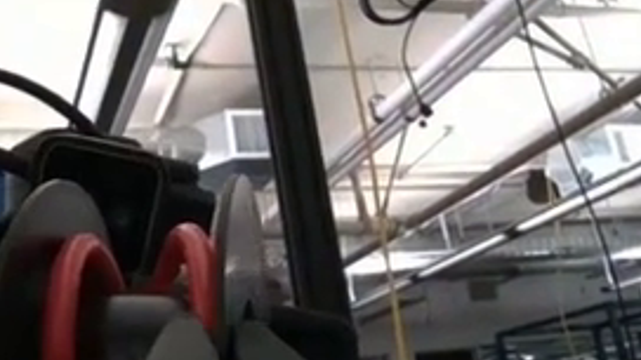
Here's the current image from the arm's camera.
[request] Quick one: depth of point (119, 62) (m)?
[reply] Roughly 2.259 m.
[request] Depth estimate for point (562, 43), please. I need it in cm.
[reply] I'd say 404.0 cm.
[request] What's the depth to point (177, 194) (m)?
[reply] Looks like 0.270 m.
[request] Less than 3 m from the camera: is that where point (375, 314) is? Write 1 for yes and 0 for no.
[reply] 0
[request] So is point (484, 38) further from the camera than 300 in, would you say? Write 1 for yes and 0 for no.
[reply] 0
